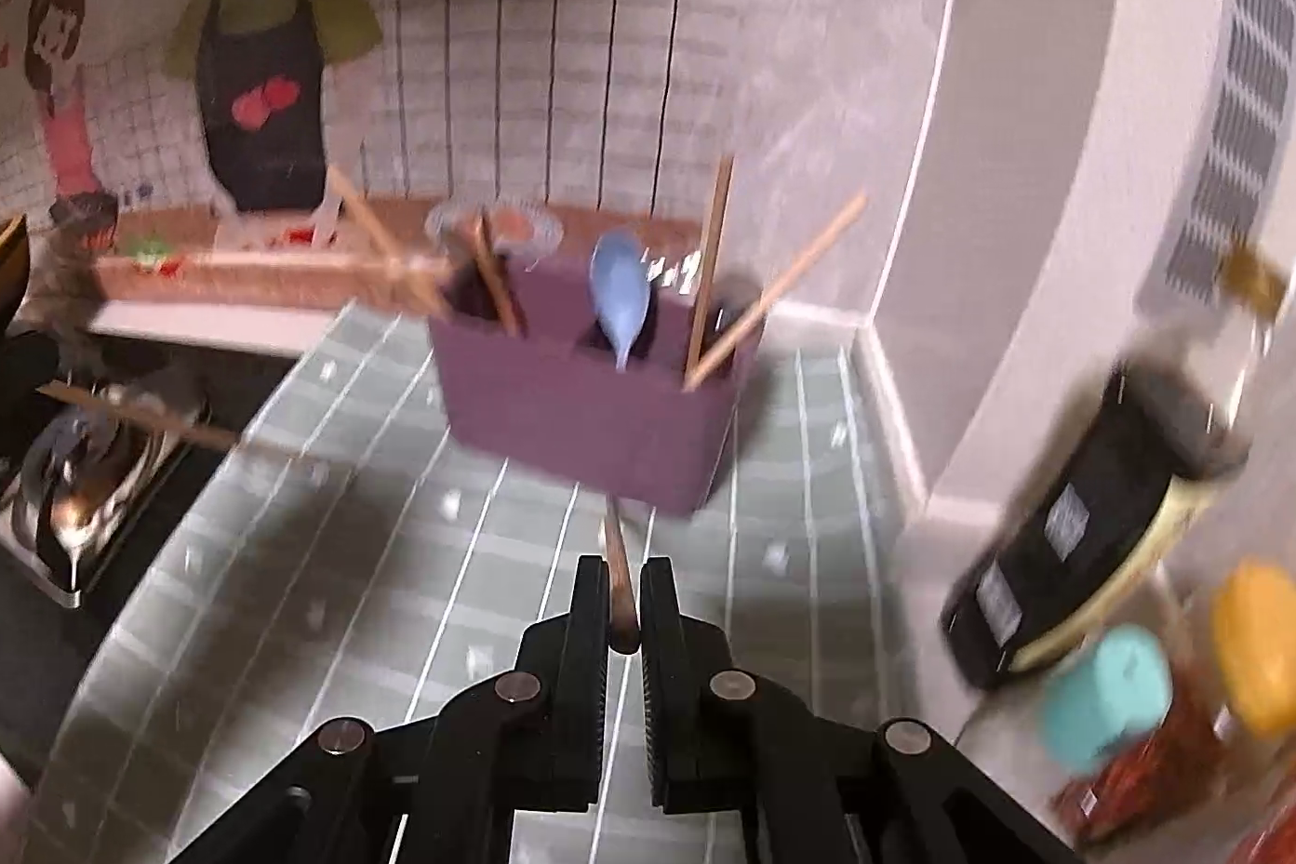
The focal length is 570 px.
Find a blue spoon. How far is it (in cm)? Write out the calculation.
Position in the image: (620, 278)
Opposite edges: (608, 232), (633, 345)
Span in pixels = √((633 − 608)² + (345 − 232)²) = 116 px
Actual span ≈ 6.8 cm
Depth = focal length × actual span / span in pixels = 570 × 6.8 / 116 = 33.4 cm
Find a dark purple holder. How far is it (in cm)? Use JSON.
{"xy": [542, 400], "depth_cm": 32.1}
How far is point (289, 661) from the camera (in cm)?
25.0
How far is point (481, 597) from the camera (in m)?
0.296
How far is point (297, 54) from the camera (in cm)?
34.1
